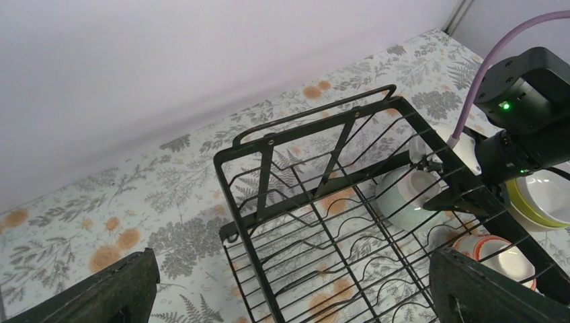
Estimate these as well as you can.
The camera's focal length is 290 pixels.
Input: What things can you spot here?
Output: Black wire rack, white cups or bowls, black robotic device, purplish cable, patterned surface, pale wall
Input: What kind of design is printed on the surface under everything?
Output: It has a plant-like print in grey with scattered orange blooms on a pale background.
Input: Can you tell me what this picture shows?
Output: A black wire rack stands on a floral-patterned surface beside a pale wall, with a few cups or bowls and a black robotic device at the right.
Input: For this image, determine the depth of the white bowl located at <546, 198>. No need to be exact.
Output: 49cm
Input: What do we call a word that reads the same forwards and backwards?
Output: It is called a palindrome.
